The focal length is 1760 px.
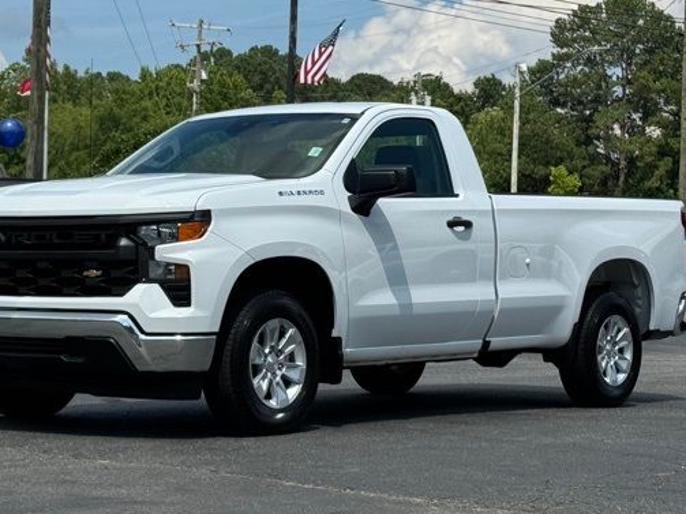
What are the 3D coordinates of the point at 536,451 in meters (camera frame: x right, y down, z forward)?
(1.09, 1.10, 9.95)

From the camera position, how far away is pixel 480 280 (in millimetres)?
11666

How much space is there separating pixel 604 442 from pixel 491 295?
1583 millimetres

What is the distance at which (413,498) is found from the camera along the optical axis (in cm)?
810

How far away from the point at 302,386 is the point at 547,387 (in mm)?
4743

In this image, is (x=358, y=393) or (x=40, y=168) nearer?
(x=358, y=393)

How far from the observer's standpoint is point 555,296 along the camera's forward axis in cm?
1229

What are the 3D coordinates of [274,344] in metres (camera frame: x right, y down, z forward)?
(-0.40, 0.51, 10.35)

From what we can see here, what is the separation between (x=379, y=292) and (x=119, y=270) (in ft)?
6.11

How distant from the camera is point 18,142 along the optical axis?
106ft

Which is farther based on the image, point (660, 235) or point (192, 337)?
point (660, 235)

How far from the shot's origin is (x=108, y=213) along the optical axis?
984 centimetres

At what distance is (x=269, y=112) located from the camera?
38.2 feet

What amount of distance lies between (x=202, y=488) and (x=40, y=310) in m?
2.19

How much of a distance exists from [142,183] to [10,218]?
79 centimetres

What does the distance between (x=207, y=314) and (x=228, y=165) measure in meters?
1.52

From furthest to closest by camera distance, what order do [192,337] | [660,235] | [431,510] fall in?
[660,235], [192,337], [431,510]

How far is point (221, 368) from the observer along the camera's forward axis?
10021mm

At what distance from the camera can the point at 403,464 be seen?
30.4 ft

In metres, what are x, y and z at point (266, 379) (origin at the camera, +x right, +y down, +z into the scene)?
(-0.44, 0.71, 10.26)

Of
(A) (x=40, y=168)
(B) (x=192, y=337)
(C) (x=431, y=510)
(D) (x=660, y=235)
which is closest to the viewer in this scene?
(C) (x=431, y=510)

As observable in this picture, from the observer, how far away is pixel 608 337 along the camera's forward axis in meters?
12.9
